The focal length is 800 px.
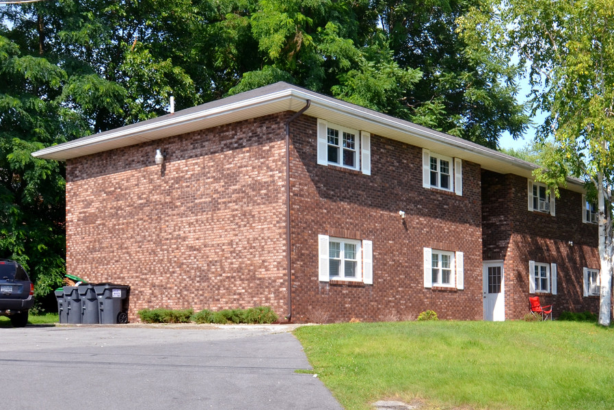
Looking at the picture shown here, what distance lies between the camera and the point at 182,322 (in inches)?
871

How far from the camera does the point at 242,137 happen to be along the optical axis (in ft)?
71.0

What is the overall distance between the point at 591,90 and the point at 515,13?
3917 mm

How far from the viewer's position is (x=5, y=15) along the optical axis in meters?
34.9

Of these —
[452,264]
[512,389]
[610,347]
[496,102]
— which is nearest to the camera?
[512,389]

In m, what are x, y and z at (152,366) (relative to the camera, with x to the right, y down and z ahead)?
(-2.40, 2.50, 12.50)

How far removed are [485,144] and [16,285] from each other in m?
28.7

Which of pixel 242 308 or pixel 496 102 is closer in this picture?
pixel 242 308

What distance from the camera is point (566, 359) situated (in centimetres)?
1546

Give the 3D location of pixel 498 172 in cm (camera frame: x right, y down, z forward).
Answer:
(710, -119, 2958)

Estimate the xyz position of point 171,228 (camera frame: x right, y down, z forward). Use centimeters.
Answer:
(-391, 69, 2322)

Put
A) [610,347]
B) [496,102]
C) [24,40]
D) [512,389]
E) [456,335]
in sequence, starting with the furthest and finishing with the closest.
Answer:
[496,102]
[24,40]
[610,347]
[456,335]
[512,389]

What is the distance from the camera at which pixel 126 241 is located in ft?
80.4

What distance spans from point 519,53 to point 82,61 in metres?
17.7

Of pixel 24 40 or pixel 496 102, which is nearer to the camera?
pixel 24 40

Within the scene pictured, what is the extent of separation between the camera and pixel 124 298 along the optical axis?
23.7 m

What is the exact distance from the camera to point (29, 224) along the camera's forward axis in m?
30.8

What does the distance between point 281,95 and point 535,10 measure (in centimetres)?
1081

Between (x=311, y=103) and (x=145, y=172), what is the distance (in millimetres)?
6617

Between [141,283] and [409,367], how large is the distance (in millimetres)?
13040

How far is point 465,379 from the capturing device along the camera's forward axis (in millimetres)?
11764

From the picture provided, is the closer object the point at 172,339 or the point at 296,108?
the point at 172,339

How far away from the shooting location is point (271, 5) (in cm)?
3680
